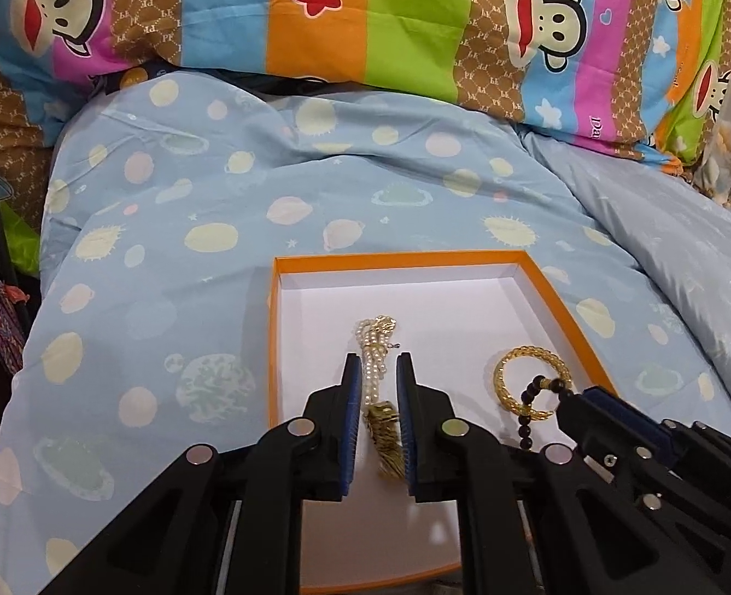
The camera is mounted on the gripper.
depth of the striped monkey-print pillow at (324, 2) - 309 mm
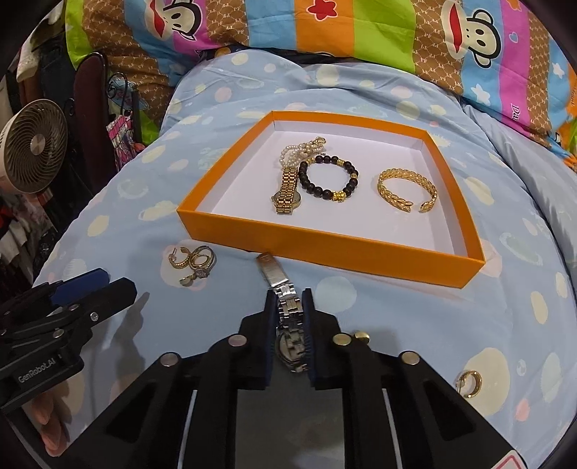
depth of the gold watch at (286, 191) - 183 mm
